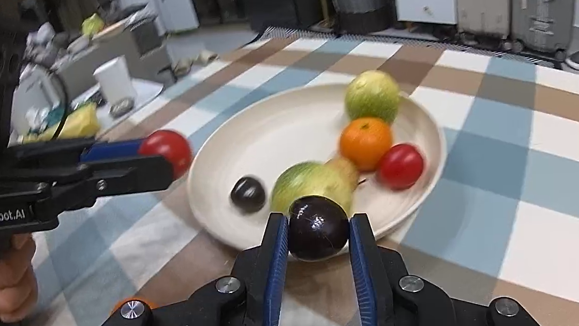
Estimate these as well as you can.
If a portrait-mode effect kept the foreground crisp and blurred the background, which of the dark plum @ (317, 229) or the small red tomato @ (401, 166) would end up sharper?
the dark plum
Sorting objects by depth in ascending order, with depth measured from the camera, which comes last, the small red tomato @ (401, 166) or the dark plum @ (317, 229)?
the small red tomato
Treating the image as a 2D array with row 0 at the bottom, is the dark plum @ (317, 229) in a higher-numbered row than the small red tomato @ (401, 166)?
no
